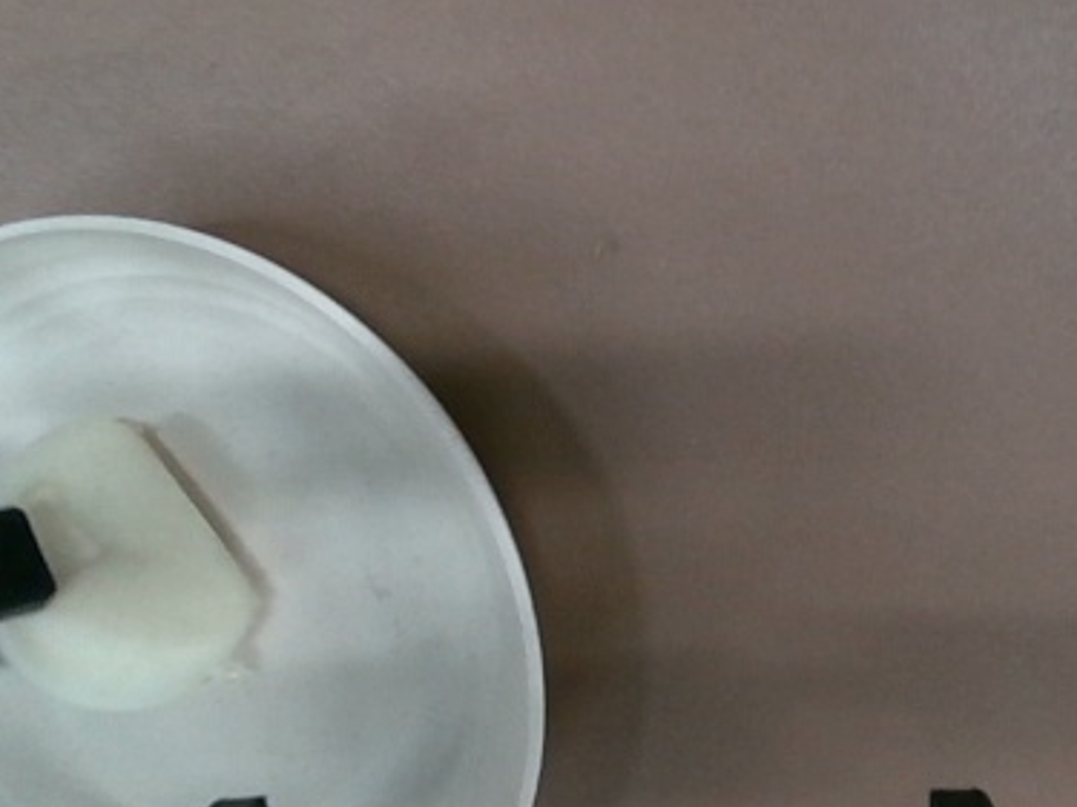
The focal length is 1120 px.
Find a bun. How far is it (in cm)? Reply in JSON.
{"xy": [139, 578], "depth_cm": 26.5}
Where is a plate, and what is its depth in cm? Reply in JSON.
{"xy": [383, 578], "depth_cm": 25.4}
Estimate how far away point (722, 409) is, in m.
0.238
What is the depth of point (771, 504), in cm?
24.0
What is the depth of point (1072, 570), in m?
0.230
